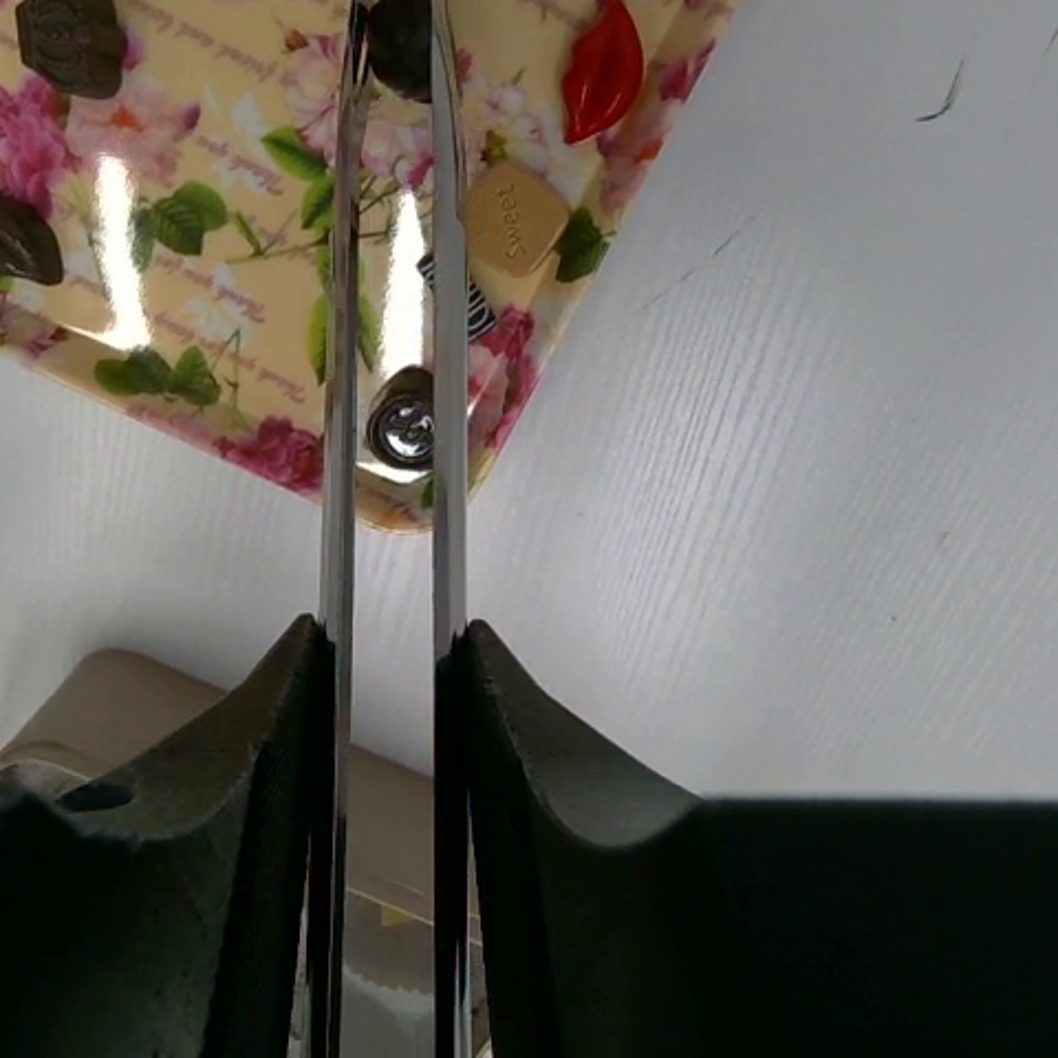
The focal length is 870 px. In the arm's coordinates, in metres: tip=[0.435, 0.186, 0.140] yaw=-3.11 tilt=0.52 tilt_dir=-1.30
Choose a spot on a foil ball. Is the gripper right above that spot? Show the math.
Foil ball: at (402, 419)
Spot straight below the gripper: (452, 443)
Gap right in the image ≈ -0.013 m
Gap up in the image ≈ 0.010 m
Image right, in the arm's axes = (cos(yaw), sin(yaw)) = (cos(-3.11), sin(-3.11)) = (-1.000, -0.032)
Image up, in the arm's axes = (-sin(yaw), cos(yaw)) = (0.032, -1.000)
Move = gap right * image right + gap up * image up = -0.013 * (-1.000, -0.032) + 0.010 * (0.032, -1.000) = (0.013, -0.010) m
New position = tip + move = (0.435, 0.186) + (0.013, -0.010) = (0.448, 0.176) m
Length of the move = sqrt(0.013^2 + (-0.010)^2) = 0.016 m
Lined up (within 0.02 m)? 0.016 < 0.02, so yes
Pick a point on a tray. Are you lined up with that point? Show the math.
Tray: at (208, 243)
Spot straight below the gripper: (452, 443)
Gap right in the image ≈ -0.070 m
Gap up in the image ≈ 0.057 m
Image right, in the arm's axes = (cos(yaw), sin(yaw)) = (cos(-3.11), sin(-3.11)) = (-1.000, -0.032)
Image up, in the arm's axes = (-sin(yaw), cos(yaw)) = (0.032, -1.000)
Move = gap right * image right + gap up * image up = -0.070 * (-1.000, -0.032) + 0.057 * (0.032, -1.000) = (0.072, -0.055) m
New position = tip + move = (0.435, 0.186) + (0.072, -0.055) = (0.507, 0.131) m
Length of the move = sqrt(0.072^2 + (-0.055)^2) = 0.091 m
Lined up (within 0.02 m)? 0.091 >= 0.02, so no
